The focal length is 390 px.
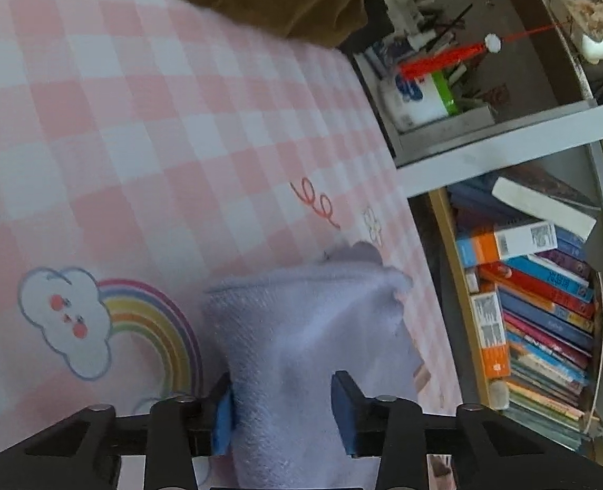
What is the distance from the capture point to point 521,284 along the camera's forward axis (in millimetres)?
538

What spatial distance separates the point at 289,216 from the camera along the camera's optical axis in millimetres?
245

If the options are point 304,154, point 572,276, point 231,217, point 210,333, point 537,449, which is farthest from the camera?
point 572,276

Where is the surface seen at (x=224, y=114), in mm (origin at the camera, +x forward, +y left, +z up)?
(216, 44, 76)

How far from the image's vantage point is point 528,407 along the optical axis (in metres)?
0.575

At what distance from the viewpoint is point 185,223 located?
0.169 metres

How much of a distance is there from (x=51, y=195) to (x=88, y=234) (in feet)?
0.066

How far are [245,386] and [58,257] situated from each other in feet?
0.257

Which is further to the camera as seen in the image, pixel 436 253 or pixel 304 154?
pixel 436 253

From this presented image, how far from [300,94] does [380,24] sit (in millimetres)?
248

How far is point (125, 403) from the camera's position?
11.9 centimetres

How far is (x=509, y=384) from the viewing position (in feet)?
1.910

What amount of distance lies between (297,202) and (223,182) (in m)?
0.069

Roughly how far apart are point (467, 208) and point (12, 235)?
1.842ft

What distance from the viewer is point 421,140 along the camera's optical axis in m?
0.545

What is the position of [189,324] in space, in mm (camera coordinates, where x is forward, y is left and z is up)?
(156, 46, -32)

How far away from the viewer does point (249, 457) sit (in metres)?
0.124

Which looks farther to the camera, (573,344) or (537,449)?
(573,344)

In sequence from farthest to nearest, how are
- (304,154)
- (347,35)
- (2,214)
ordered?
(347,35), (304,154), (2,214)

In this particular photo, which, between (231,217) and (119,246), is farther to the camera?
(231,217)

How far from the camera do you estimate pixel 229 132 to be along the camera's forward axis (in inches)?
8.49

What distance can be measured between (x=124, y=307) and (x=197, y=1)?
202mm

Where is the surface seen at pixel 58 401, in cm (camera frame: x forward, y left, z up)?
(9.9, 7.6, -4.7)
